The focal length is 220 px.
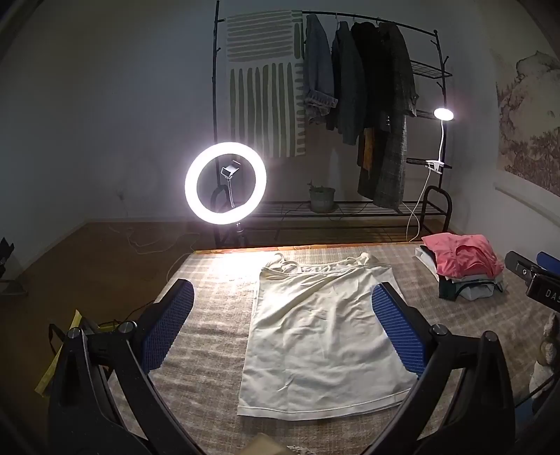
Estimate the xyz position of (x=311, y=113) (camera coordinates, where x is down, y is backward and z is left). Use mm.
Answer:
(-477, -864, -134)

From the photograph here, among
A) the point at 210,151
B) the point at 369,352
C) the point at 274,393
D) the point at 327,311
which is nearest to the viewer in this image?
the point at 274,393

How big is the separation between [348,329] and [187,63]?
1872 millimetres

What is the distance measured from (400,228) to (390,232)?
136mm

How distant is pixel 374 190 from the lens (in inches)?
43.55

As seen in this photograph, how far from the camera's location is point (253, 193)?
2.269 feet

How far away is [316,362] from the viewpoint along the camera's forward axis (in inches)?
12.08

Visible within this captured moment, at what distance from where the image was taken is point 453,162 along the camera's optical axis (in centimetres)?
134.1

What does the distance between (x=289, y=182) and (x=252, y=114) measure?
26.03 inches

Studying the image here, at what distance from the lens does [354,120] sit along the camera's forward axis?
82.8 cm

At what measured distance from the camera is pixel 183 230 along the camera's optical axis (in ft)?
5.139

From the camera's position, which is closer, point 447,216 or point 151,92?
point 447,216

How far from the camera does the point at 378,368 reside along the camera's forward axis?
0.894 ft

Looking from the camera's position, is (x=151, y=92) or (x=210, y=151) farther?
(x=151, y=92)

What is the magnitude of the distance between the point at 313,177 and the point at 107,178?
198.9 centimetres

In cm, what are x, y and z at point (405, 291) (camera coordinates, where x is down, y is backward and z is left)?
(17.4, -45.4, -30.9)

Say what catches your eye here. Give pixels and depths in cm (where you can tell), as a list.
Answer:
- ring light [226,183]
- clothes rack [373,209]
- clip lamp [443,113]: 74.3 cm
- checked mat [217,291]: 50.8 cm

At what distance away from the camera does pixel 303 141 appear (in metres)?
1.114
